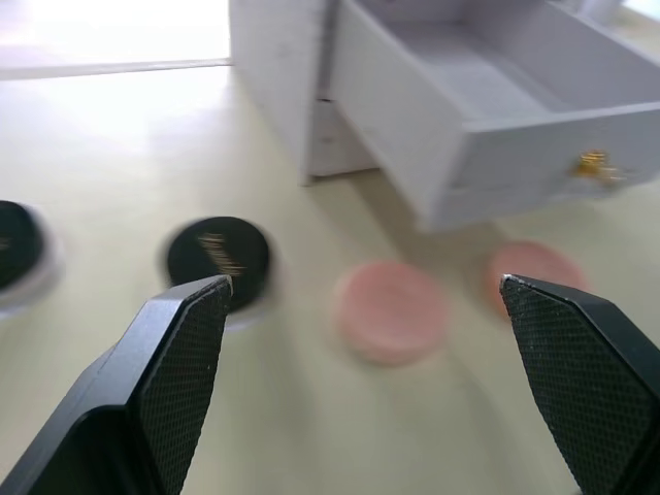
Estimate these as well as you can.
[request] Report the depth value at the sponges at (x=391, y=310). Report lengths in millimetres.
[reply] It's 203 millimetres away.
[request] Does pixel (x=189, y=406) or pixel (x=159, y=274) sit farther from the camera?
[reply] I'd go with pixel (x=159, y=274).
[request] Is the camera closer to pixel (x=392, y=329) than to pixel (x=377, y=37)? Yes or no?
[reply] No.
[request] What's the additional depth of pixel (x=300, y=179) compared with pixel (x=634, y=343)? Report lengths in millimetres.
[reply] 210 millimetres behind.
